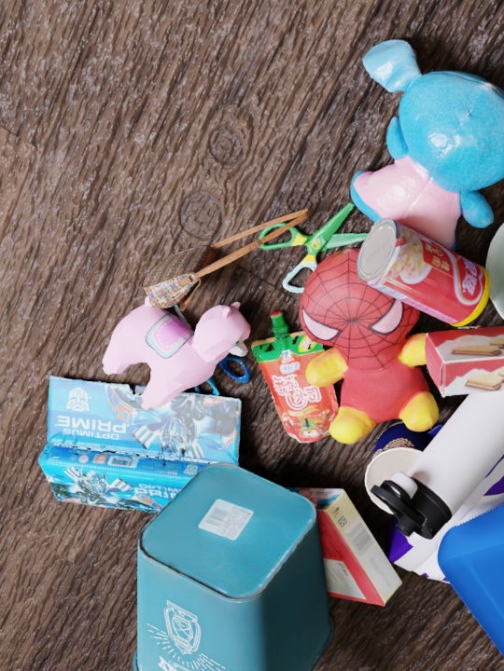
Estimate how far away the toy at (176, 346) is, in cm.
95.3
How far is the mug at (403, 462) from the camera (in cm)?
96.0
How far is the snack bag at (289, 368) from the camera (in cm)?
97.7
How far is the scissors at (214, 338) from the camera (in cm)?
99.1
